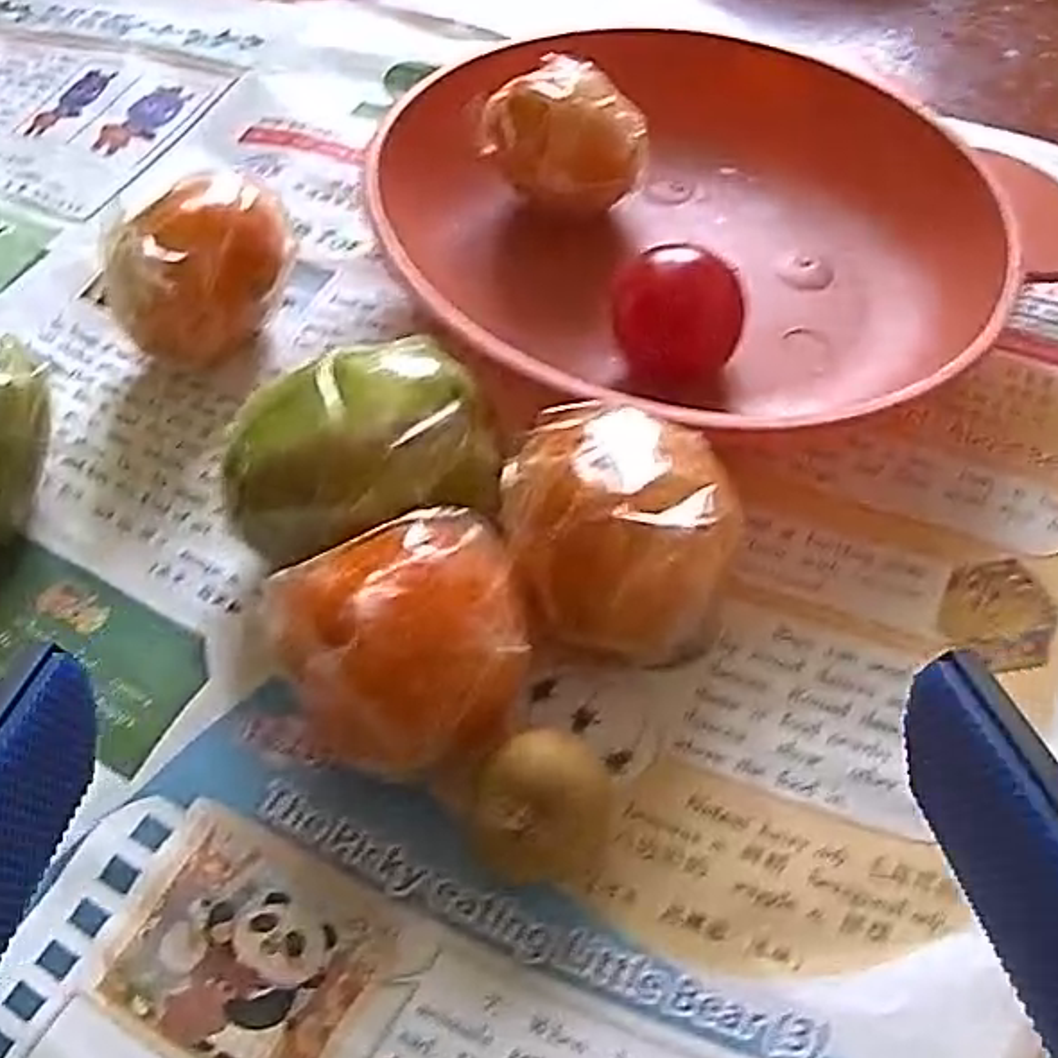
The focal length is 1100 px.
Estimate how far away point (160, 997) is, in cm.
15.0
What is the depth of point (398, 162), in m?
0.264
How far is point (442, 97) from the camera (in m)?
0.279
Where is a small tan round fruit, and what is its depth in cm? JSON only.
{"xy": [544, 806], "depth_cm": 15.2}
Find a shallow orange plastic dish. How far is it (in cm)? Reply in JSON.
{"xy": [872, 192], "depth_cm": 26.0}
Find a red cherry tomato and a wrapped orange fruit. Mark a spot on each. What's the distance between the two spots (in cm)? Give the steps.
Red cherry tomato: pixel (678, 312), depth ≈ 21.8 cm
Wrapped orange fruit: pixel (400, 635), depth ≈ 15.8 cm
Difference in the image plane ≈ 7.1 cm
Depth difference = 21.8 - 15.8 = 6.0 cm
Distance = √(difference in the image plane² + depth difference²) = √(7.1² + 6.0²) = 9.3 cm
